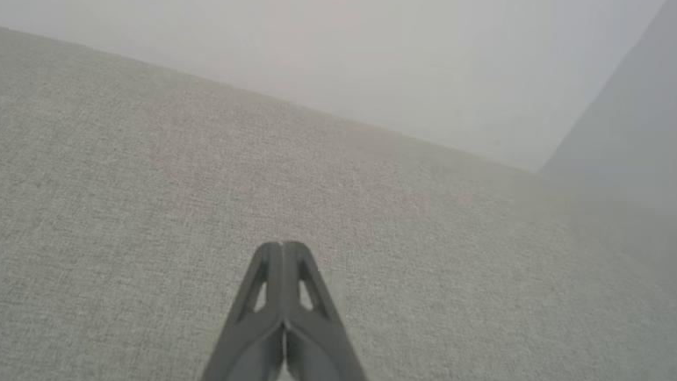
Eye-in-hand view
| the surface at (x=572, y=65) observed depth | 0.730 m |
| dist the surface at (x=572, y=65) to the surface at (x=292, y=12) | 0.453 m |
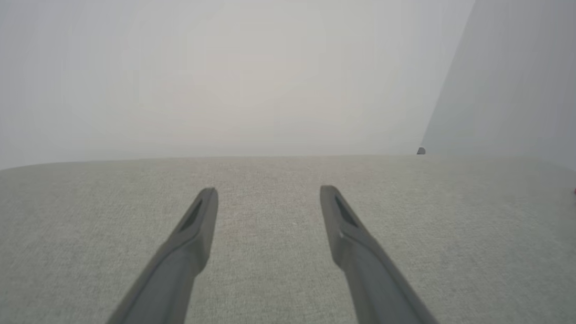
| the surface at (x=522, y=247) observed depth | 0.274 m |
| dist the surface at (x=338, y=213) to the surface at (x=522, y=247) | 0.307 m |
